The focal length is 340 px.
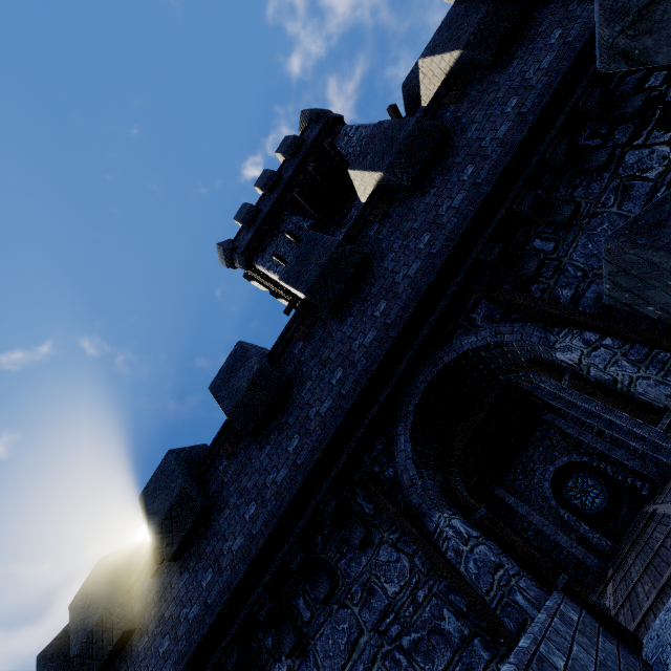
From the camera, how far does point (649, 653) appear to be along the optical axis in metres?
4.04

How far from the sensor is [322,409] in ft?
20.3

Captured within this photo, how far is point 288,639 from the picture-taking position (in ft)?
17.3

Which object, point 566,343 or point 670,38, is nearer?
point 670,38

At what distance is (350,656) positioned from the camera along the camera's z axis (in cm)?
480

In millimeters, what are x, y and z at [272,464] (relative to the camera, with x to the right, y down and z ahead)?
(-1210, 2469, 6398)

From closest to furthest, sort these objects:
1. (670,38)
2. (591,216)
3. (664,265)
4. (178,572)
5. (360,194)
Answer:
(670,38) → (664,265) → (591,216) → (178,572) → (360,194)

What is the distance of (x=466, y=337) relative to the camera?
548cm

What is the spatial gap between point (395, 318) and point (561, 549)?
19133mm

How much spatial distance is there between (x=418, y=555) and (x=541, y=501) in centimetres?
1804

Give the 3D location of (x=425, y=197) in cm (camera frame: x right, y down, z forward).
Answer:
(178, -273, 665)

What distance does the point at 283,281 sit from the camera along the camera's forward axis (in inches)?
297

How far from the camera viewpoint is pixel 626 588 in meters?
8.27

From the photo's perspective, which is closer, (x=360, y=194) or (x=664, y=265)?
(x=664, y=265)

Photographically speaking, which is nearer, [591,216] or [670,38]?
[670,38]

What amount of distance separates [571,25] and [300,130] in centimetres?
1923

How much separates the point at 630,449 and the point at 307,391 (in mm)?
19405

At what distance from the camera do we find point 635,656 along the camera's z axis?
370 centimetres

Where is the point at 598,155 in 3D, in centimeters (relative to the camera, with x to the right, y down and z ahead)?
(410, -281, 524)

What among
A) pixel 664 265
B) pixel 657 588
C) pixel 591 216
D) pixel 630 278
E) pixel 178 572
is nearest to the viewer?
pixel 664 265

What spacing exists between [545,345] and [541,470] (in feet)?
59.8

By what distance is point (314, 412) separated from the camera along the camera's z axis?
6270 mm

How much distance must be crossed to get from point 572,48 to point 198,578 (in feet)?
38.8
